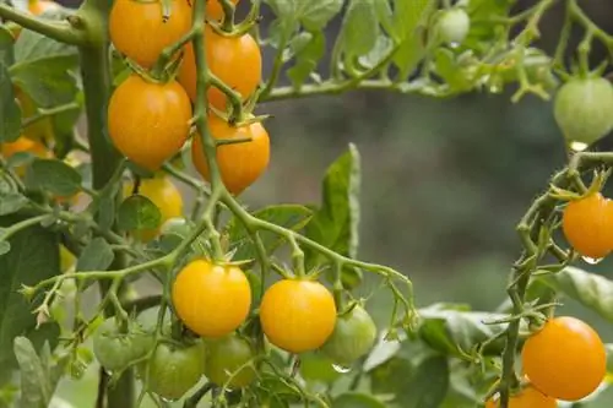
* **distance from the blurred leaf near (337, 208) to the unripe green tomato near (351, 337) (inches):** 7
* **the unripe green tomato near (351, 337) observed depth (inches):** 23
